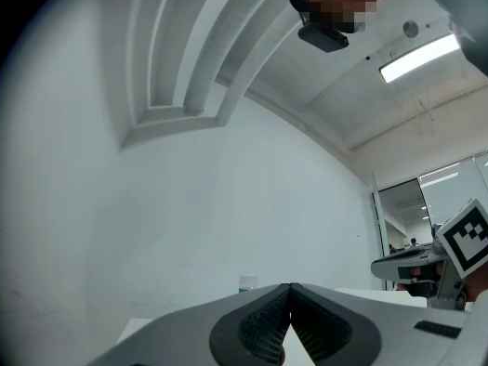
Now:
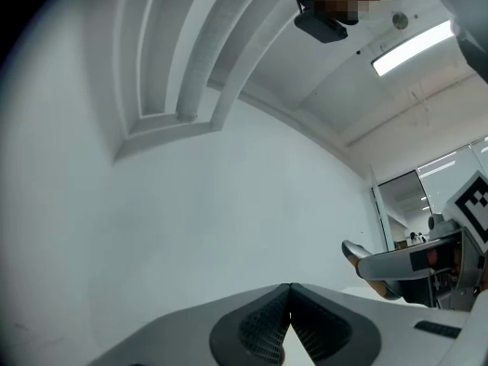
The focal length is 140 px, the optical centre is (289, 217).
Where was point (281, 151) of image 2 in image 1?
[283, 151]
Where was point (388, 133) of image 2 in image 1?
[392, 140]
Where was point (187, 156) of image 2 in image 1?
[191, 149]
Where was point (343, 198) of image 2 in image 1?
[342, 201]
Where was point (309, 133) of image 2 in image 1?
[313, 134]
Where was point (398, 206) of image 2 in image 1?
[398, 214]
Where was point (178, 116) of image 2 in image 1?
[185, 109]
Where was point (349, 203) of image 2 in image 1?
[347, 207]
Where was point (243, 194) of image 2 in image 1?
[242, 189]
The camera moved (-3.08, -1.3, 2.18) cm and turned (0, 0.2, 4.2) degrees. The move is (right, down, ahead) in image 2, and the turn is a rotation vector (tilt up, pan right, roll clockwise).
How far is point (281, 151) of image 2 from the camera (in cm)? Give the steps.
In image 1: (283, 151)
Lens distortion: small
Without the rotation = (283, 151) rotated by (0, -0.2, -4.2) degrees = (278, 152)
Shift in x = 278 - 281 = -3 px, too small to triangulate
Depth by eye ≈ 114.3 cm
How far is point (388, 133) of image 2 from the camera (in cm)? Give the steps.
In image 1: (392, 140)
Lens distortion: too large to triangulate
Depth by eye ≈ 227.1 cm
